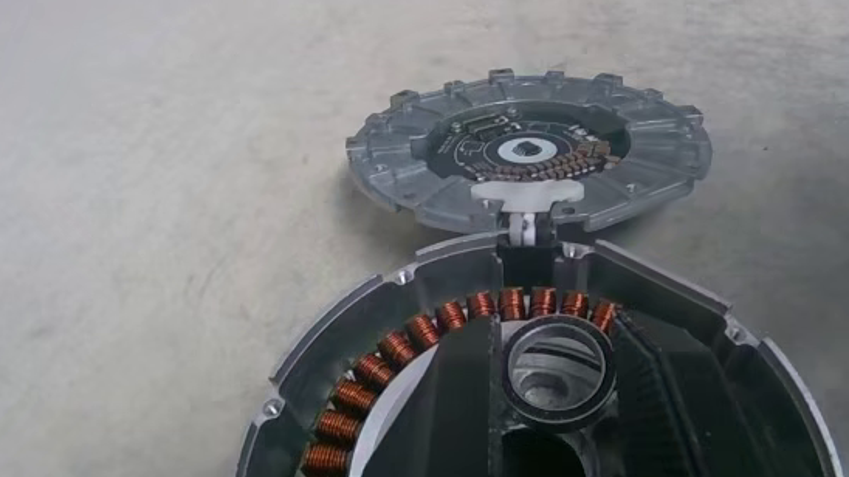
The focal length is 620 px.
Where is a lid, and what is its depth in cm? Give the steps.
Location: (589, 152)
Endpoints: (347, 152), (710, 148)
Apparent size = √((710 - 347)² + (152 - 148)²) = 363 px
Physical size ≈ 8.8 cm
Distance from the camera = focal length × physical size / apparent size = 620 × 8.8 / 363 = 15.0 cm
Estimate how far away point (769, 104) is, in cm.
18.8
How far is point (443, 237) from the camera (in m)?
0.160
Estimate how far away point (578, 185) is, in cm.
13.1
